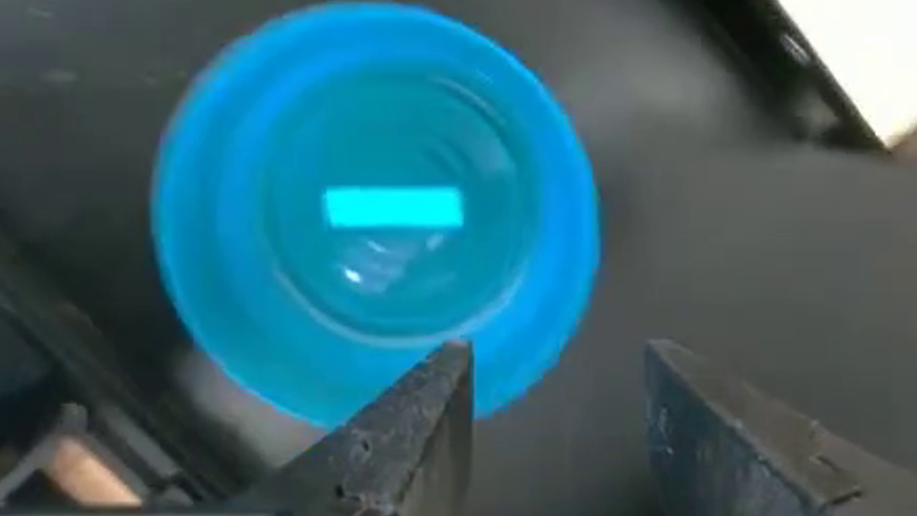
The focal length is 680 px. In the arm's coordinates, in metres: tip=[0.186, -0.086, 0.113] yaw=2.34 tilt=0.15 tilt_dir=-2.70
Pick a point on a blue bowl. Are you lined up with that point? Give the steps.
Blue bowl: at (375, 211)
Spot straight below the gripper: (512, 231)
Error right in the image: about -0.046 m
Error up in the image: about 0.007 m
Image right, in the arm's axes = (cos(yaw), sin(yaw)) = (cos(2.34), sin(2.34)) = (-0.696, 0.718)
Image up, in the arm's axes = (-sin(yaw), cos(yaw)) = (-0.718, -0.696)
Move = error right * image right + error up * image up = -0.046 * (-0.696, 0.718) + 0.007 * (-0.718, -0.696) = (0.027, -0.038) m
Goal = tip + move = (0.186, -0.086) + (0.027, -0.038) = (0.213, -0.124) m
Distance to move = sqrt(0.027^2 + (-0.038)^2) = 0.047 m
Lined up (within 0.02 m)? 0.047 >= 0.02, so no
